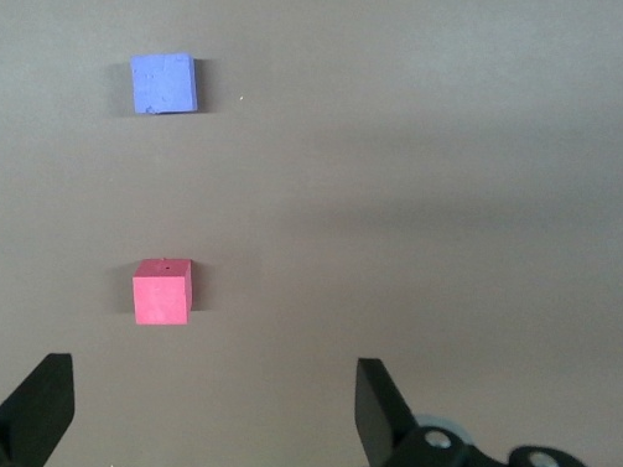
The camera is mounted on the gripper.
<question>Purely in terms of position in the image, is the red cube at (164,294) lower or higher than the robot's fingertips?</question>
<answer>higher</answer>
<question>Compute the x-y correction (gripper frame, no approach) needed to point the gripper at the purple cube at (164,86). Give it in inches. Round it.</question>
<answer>left: 3 and up: 6</answer>
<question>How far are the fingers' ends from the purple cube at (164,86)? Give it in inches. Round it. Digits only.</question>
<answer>15</answer>
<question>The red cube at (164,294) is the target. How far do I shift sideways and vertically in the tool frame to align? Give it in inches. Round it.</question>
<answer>left: 3 and down: 3</answer>
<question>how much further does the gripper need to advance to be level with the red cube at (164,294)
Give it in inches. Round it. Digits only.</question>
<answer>15</answer>
